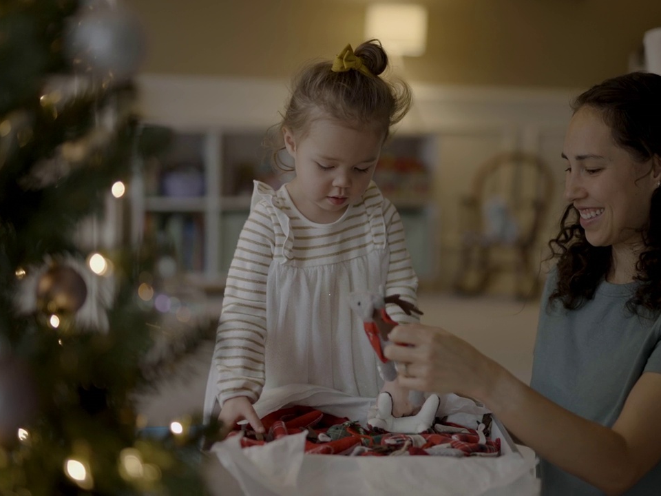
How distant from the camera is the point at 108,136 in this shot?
567 millimetres

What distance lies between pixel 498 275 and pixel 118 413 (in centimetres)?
505

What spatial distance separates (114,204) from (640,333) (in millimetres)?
1869

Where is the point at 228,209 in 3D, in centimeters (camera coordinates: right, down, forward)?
(-65, -24, 510)

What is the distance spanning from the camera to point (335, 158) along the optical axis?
1.22m

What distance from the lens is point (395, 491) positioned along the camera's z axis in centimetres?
84

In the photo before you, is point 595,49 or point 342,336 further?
point 595,49

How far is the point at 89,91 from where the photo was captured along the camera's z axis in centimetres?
55

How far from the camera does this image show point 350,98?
1.23 metres

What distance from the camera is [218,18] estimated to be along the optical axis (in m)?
5.18

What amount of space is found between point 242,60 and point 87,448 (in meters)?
4.88

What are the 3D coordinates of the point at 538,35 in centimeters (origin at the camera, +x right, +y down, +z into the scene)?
(144, -148, 553)

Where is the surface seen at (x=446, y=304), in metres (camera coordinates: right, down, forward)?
(0.75, 0.37, 5.16)

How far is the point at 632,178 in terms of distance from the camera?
1.12 m

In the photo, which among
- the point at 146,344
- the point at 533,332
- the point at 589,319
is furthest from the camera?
the point at 533,332

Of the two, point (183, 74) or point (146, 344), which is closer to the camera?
point (146, 344)

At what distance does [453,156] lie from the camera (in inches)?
214

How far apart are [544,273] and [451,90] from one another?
3.98 metres

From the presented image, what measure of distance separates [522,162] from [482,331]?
1464 millimetres

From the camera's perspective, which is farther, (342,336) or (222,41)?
(222,41)

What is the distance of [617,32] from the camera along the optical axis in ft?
18.4

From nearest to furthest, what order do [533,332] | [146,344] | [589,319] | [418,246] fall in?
1. [146,344]
2. [589,319]
3. [533,332]
4. [418,246]

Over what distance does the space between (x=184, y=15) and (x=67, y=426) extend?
4.95 metres
